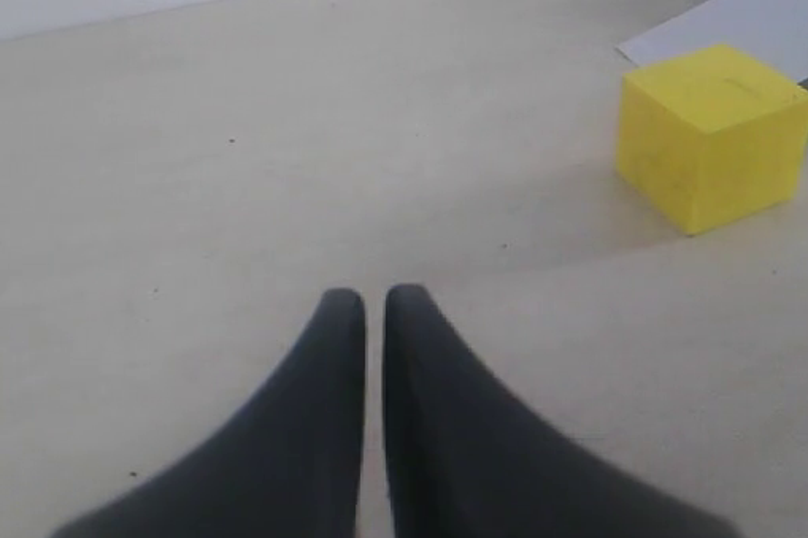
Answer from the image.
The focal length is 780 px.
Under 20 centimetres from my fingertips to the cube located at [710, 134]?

No

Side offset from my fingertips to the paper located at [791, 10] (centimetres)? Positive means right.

24.2

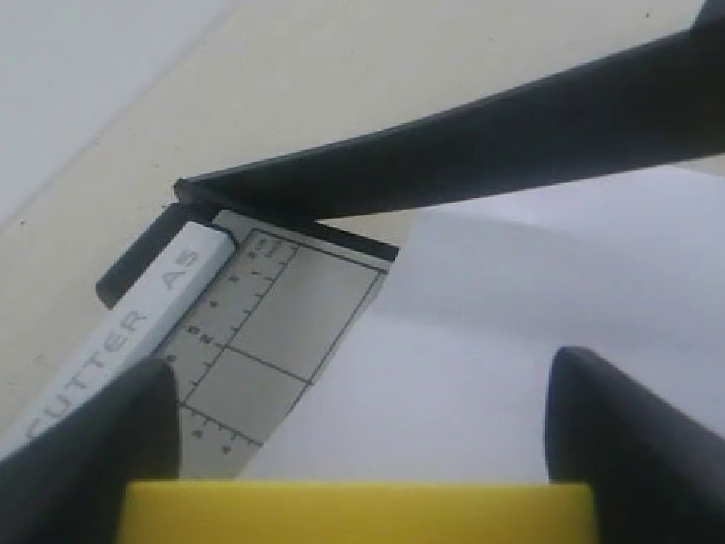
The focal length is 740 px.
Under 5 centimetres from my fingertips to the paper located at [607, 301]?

No

